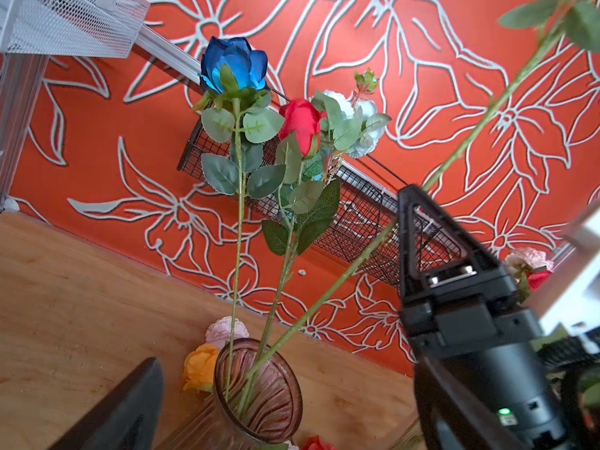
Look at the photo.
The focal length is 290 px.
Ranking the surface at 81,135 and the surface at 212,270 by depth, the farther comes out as the surface at 212,270.
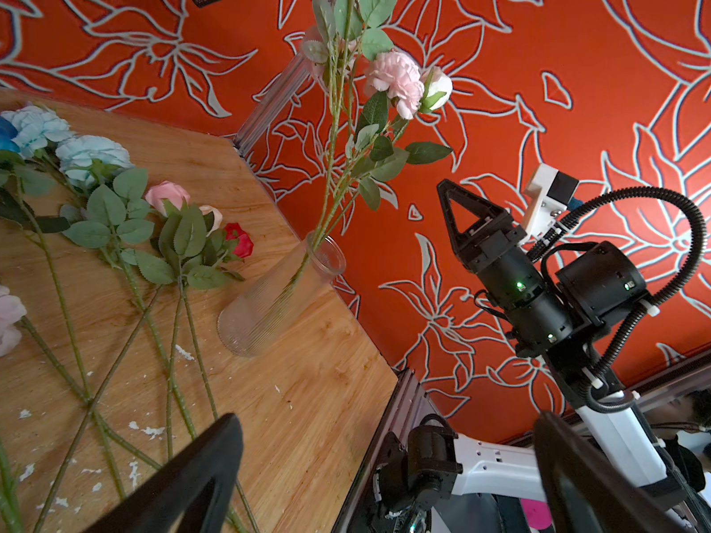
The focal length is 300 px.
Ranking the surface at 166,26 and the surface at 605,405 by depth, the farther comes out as the surface at 166,26.
